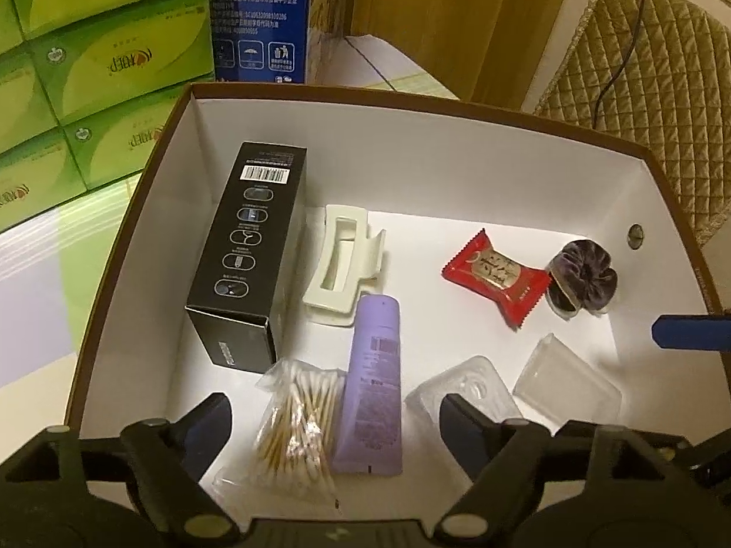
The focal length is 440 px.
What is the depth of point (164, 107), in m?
0.312
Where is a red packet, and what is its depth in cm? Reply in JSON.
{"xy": [478, 267], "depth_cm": 30.4}
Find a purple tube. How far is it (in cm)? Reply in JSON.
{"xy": [370, 420], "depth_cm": 24.7}
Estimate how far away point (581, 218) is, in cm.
33.0
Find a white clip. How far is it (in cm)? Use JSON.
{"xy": [351, 256], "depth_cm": 30.2}
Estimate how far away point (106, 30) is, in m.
0.228
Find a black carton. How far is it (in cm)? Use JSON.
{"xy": [236, 304], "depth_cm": 21.0}
